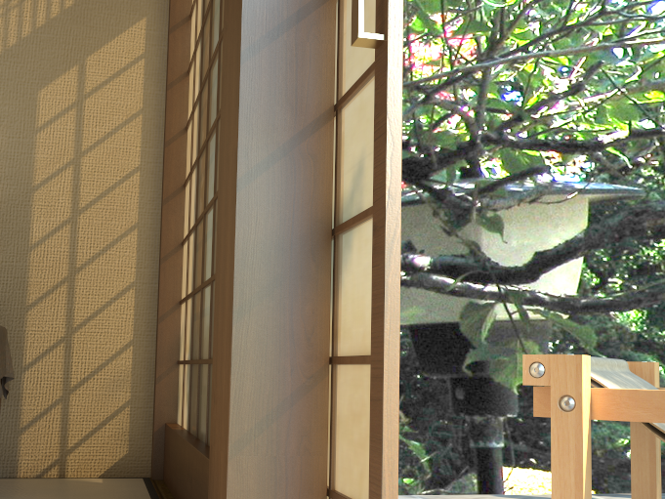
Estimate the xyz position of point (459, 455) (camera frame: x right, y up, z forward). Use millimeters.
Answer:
(1143, -1859, 7810)

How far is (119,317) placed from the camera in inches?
142

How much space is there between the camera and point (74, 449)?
3.48m

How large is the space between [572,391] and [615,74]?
6513 millimetres

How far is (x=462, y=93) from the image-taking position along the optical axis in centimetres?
827

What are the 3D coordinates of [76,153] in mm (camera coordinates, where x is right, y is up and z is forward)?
(-1085, 406, 3640)

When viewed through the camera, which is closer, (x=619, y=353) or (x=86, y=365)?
(x=86, y=365)

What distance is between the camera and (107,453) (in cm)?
351

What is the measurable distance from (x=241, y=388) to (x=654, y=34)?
6836 mm

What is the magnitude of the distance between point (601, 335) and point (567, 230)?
3.10 feet

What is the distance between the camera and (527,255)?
7.78 m

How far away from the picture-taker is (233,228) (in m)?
1.64

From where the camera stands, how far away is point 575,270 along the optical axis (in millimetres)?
7560

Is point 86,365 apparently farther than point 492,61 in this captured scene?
No

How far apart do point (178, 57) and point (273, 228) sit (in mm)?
2302

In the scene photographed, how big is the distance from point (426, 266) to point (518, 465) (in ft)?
6.47

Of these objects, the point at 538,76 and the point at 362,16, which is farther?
the point at 538,76

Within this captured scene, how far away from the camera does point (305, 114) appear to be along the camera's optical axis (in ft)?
5.56

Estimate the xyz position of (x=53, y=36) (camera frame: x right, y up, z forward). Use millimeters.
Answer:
(-1193, 909, 3679)

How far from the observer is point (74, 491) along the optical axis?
3.01 metres

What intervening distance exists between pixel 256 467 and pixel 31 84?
8.48 feet

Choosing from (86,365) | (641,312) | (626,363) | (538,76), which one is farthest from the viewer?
(538,76)

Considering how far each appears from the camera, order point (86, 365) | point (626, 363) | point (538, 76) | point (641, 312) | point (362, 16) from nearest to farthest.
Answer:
point (362, 16), point (626, 363), point (86, 365), point (641, 312), point (538, 76)
